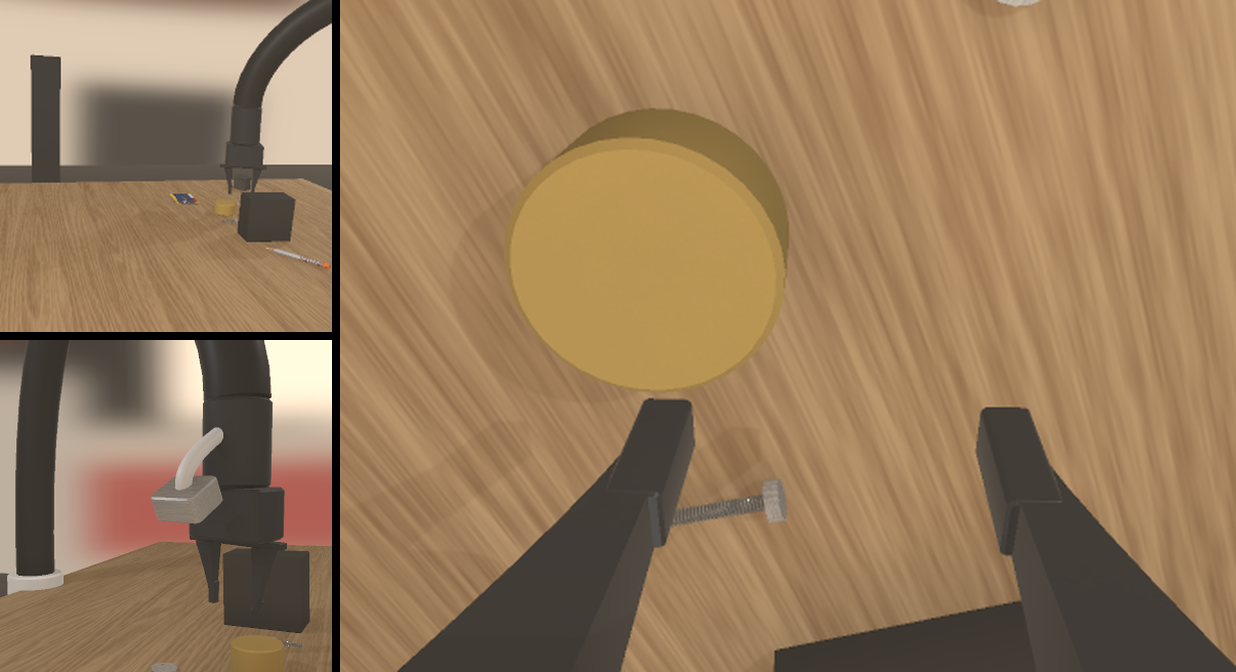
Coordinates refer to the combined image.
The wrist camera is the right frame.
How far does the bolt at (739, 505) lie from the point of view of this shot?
around 17.7 centimeters
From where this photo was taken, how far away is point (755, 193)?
around 12.6 centimeters
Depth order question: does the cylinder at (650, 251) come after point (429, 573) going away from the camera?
no
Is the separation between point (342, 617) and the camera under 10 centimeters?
no
